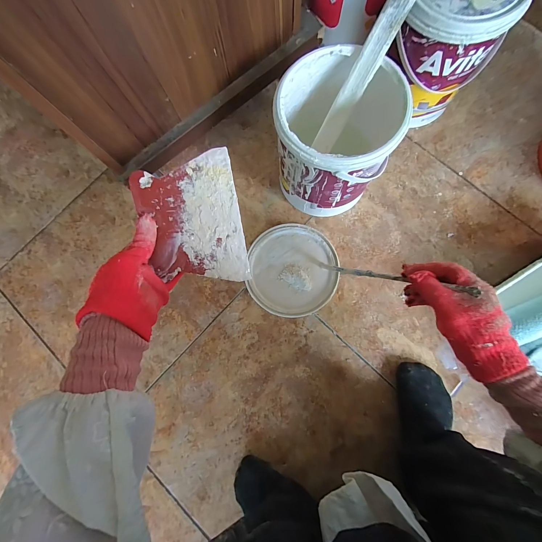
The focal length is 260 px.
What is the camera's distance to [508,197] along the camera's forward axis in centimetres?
50.6

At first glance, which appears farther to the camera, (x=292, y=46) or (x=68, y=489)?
(x=292, y=46)

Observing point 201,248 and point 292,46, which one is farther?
point 292,46

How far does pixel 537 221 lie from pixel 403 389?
41.3cm

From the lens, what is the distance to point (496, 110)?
0.54 metres

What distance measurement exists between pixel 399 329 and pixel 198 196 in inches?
16.30

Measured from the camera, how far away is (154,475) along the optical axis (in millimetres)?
463

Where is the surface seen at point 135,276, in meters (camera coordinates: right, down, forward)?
(-0.142, 0.006, 0.271)

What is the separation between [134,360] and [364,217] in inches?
17.99

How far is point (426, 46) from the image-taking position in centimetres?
38.9

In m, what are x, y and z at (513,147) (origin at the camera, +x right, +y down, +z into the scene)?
(0.486, -0.247, 0.520)

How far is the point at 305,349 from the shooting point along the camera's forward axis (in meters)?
0.48

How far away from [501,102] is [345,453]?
0.75 metres

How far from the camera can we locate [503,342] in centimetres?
26.8

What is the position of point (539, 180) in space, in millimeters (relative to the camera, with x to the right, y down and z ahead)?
(524, -176, 506)

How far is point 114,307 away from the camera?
0.25 metres

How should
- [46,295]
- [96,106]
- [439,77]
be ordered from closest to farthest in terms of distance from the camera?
[96,106]
[439,77]
[46,295]

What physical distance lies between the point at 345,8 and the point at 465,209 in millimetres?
427

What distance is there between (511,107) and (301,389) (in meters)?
0.71

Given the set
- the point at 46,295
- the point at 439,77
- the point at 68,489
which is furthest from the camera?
the point at 46,295

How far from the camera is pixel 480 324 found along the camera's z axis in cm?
27.2

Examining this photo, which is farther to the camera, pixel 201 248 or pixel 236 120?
pixel 236 120

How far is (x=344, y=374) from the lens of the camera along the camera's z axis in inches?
18.73
